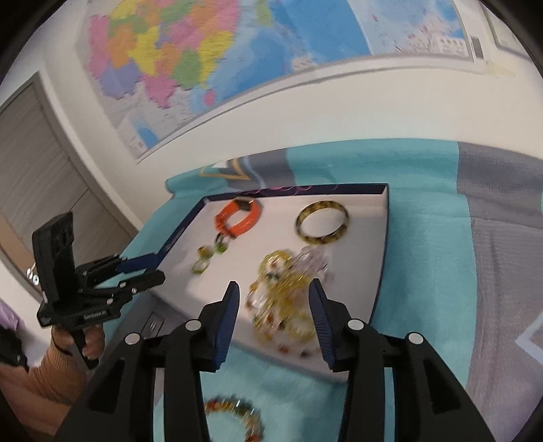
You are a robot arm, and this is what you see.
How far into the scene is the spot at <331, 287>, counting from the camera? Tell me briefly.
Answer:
About 17.2 centimetres from the camera.
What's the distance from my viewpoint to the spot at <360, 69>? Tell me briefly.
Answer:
Roughly 17.2 centimetres from the viewpoint.
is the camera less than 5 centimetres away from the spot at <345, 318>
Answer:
No
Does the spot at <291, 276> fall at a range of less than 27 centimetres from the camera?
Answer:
Yes
